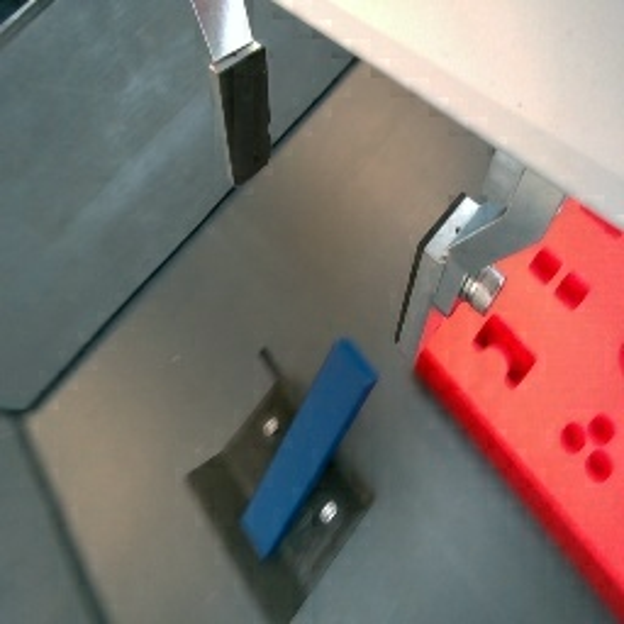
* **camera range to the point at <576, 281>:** 0.310 m
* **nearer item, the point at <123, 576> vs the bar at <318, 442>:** the bar at <318, 442>
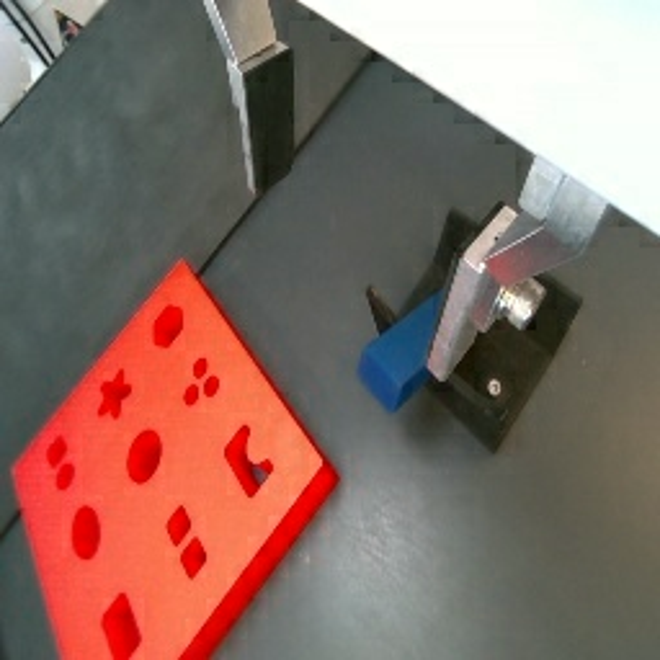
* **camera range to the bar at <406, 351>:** 0.263 m
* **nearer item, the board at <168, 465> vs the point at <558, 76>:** the point at <558, 76>
